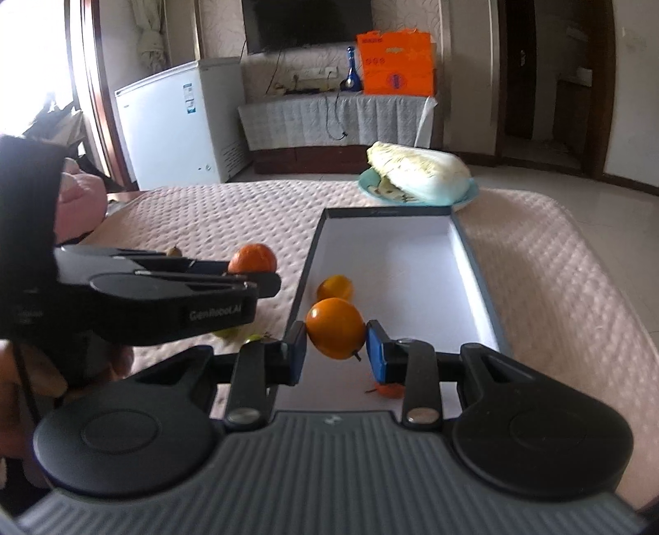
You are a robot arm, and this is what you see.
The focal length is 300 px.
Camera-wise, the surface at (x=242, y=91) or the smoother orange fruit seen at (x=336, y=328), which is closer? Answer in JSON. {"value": "smoother orange fruit seen at (x=336, y=328)"}
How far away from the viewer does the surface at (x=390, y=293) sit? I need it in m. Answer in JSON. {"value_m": 0.320}
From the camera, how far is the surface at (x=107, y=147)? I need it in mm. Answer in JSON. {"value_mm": 1867}
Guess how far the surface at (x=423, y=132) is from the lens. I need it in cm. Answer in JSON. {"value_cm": 160.1}
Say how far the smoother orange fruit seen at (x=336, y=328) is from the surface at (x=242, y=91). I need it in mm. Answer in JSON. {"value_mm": 2300}
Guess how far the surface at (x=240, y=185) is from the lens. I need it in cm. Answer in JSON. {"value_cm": 63.3}
